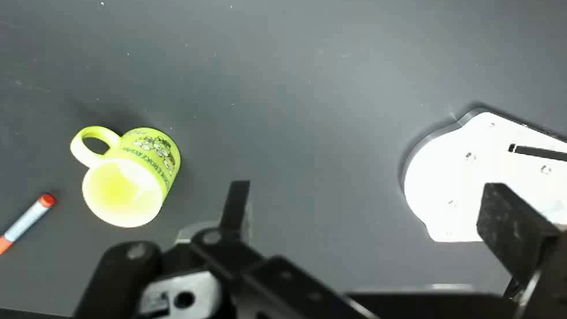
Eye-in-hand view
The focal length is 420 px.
A straight line from the point at (80, 281) to the marker seen at (24, 223) would be 0.128 meters long.
Measured from the camera, the point at (240, 170) is 0.563 meters away.
A straight line from the point at (335, 86) to the point at (508, 215) would be 0.388 meters long.
